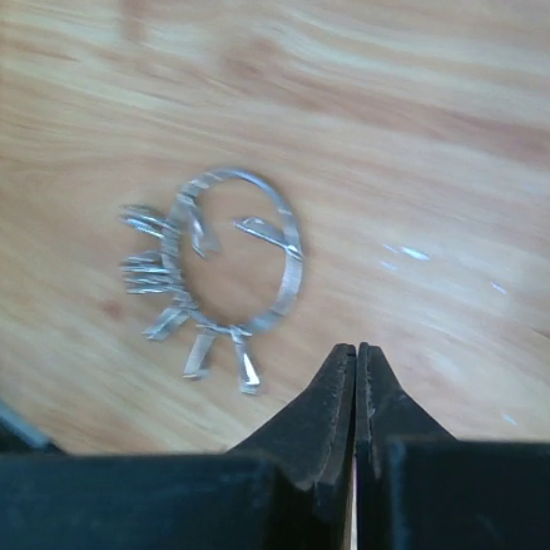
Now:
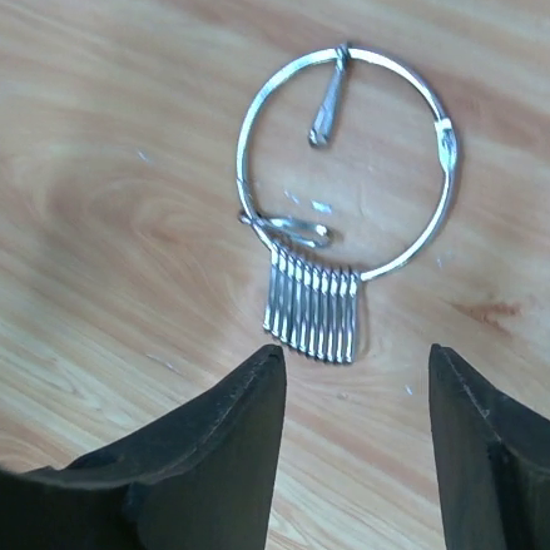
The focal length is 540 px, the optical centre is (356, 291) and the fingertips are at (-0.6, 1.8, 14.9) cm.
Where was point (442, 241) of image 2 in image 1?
[525, 274]
